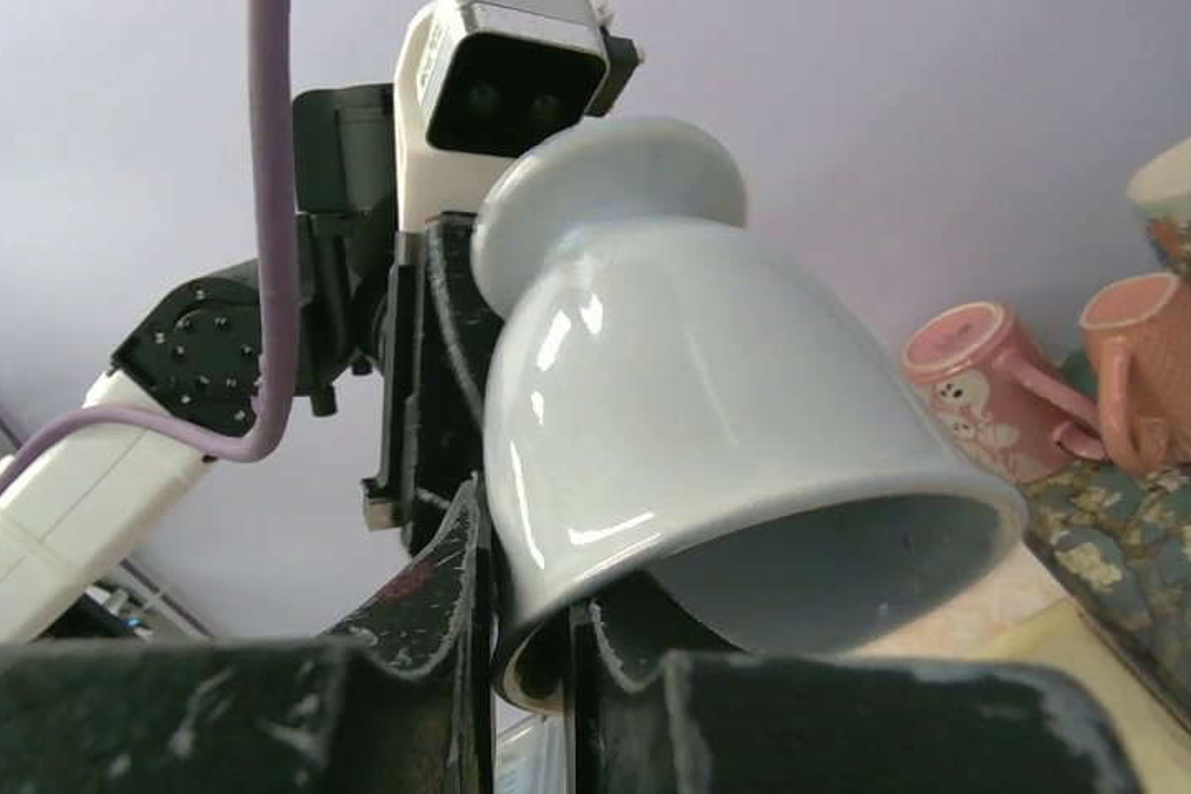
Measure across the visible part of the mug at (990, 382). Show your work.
True span ≈ 14.1 cm
Edges: (934, 318), (1064, 468)
Span in the image = sqrt((1064 - 934)^2 + (468 - 318)^2) = 198 px
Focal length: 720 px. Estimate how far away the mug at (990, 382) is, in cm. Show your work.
Depth = focal length * true span / span in the image = 720 * 14.1 / 198 = 51.3 cm
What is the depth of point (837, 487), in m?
0.090
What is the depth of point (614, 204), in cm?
14.0
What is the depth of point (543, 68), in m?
0.189
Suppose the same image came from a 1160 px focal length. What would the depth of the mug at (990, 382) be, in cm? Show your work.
Depth = focal length * true span / span in the image = 1160 * 14.1 / 198 = 82.6 cm
